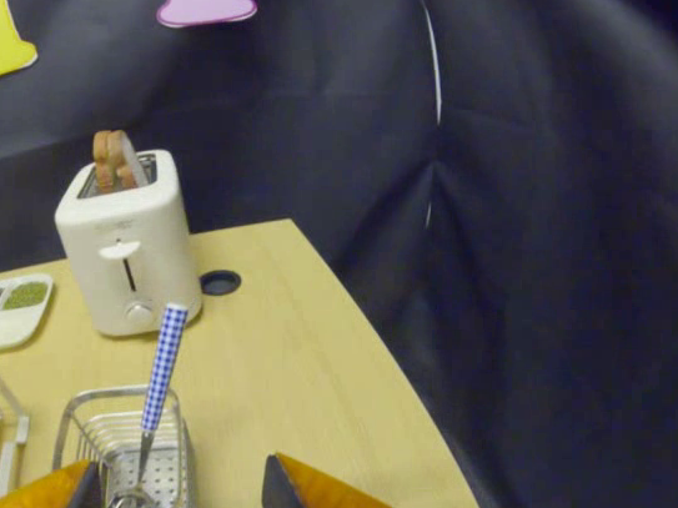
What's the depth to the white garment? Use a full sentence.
I can't spot any white garment.
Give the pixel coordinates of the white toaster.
126,250
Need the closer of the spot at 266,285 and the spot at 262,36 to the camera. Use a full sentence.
Between the spot at 266,285 and the spot at 262,36, the lens is nearest to the spot at 266,285.
